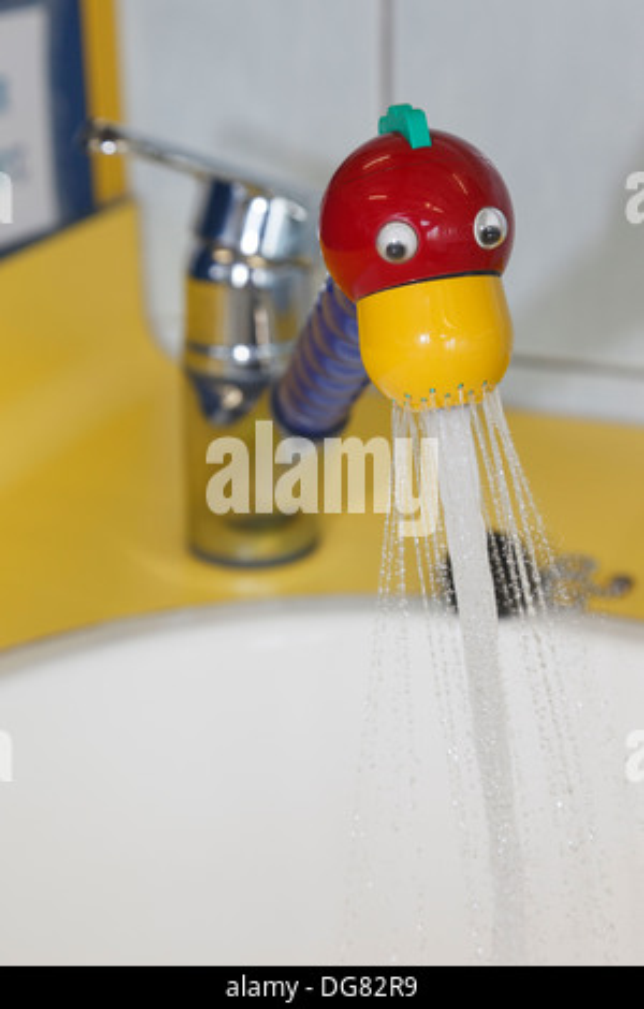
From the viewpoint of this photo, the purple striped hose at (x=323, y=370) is 69.9 cm away.
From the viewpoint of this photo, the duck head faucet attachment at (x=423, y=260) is 60.5 cm away.
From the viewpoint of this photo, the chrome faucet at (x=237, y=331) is 80.2 cm away.
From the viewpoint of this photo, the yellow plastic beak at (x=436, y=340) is 60.3 cm away.
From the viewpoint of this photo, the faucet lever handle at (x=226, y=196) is 78.5 cm away.
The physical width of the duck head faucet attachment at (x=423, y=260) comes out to 4.6 cm.
